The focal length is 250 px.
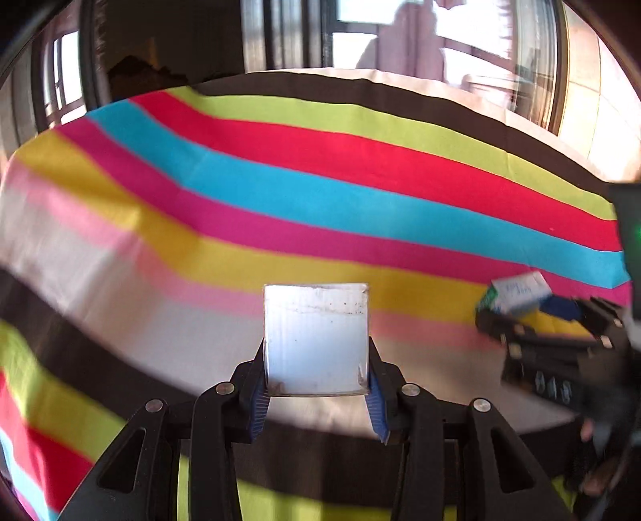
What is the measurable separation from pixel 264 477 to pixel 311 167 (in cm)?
28.7

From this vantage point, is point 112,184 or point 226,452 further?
point 112,184

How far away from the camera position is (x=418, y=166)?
0.26 metres

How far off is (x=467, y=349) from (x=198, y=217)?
0.27 metres

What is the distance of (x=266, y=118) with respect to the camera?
0.28 metres

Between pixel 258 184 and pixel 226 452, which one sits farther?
pixel 258 184

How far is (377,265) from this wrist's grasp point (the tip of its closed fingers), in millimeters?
103

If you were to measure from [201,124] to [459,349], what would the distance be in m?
0.37

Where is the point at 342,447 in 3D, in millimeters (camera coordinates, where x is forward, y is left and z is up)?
(113, -14, -97)

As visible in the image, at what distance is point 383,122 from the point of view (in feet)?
0.85

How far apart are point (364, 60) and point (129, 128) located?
44.7cm

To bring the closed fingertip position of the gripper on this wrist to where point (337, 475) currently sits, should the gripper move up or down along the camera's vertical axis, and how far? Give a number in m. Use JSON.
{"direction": "down", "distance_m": 0.075}

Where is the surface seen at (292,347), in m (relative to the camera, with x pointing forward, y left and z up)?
(0.090, 0.009, -0.028)

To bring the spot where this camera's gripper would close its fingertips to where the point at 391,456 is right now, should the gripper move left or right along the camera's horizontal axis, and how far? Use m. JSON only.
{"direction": "right", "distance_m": 0.041}

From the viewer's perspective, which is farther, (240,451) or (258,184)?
(258,184)

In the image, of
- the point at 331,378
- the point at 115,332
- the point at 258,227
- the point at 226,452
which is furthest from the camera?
the point at 258,227

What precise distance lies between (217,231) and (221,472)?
0.713 feet

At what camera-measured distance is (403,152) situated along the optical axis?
262 mm

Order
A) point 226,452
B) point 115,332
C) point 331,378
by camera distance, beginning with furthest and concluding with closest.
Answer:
1. point 115,332
2. point 331,378
3. point 226,452

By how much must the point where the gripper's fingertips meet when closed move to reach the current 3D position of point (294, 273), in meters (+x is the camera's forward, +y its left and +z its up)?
(0.070, 0.019, 0.033)

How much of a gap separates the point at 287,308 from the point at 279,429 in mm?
82

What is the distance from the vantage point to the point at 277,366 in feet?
0.29

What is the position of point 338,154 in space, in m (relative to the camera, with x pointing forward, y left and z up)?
(0.269, -0.025, 0.139)

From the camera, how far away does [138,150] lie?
187mm

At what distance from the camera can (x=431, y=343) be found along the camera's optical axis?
0.525ft

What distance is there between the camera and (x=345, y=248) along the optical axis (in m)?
0.22

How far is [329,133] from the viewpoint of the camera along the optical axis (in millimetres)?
272
